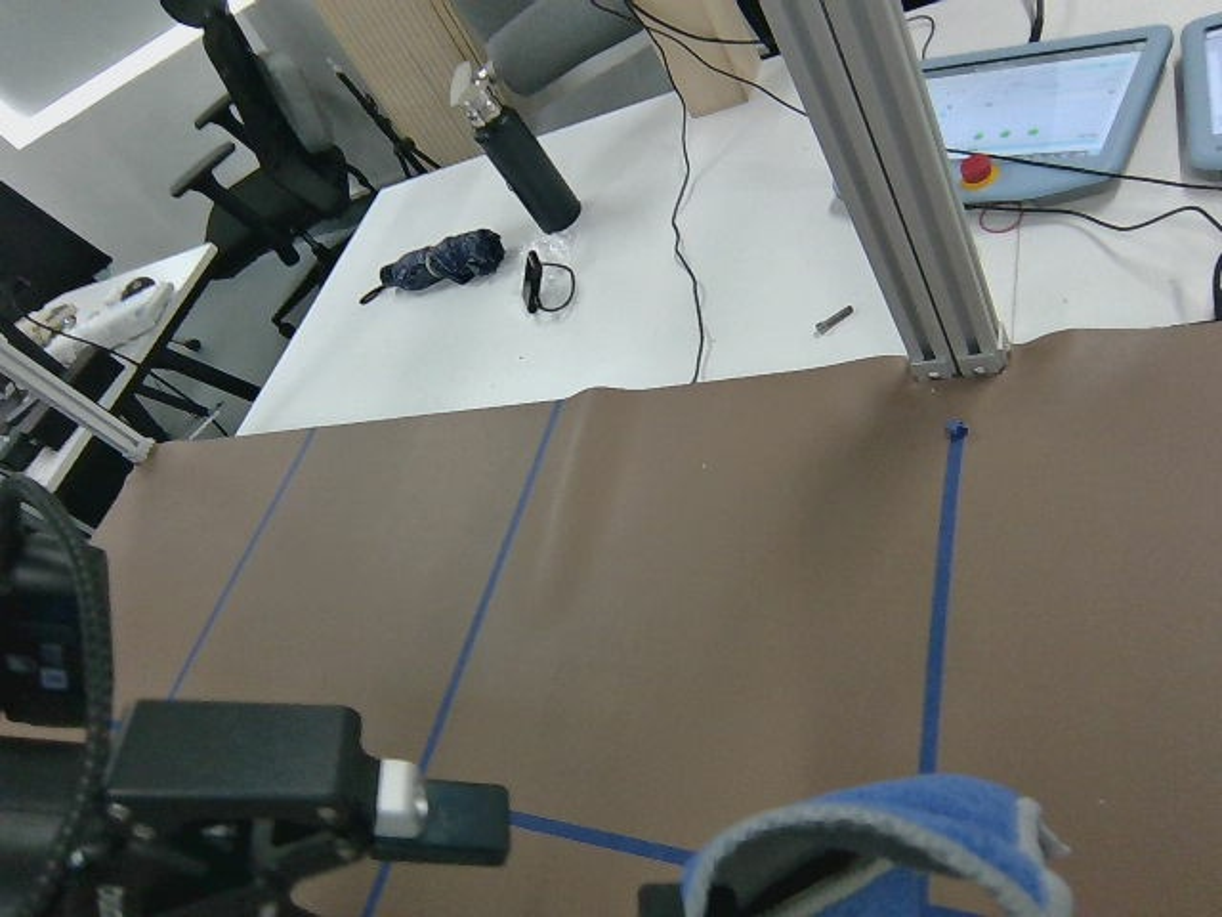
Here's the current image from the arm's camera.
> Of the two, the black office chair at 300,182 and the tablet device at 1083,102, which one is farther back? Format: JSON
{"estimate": "black office chair"}
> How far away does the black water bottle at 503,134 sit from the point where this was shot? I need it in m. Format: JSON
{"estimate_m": 1.198}
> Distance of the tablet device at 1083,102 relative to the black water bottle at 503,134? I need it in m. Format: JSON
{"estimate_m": 0.701}
